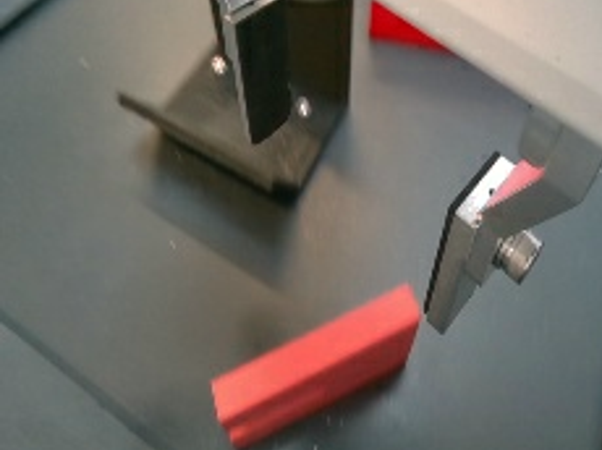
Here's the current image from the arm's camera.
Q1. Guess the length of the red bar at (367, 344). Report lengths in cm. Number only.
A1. 9.8

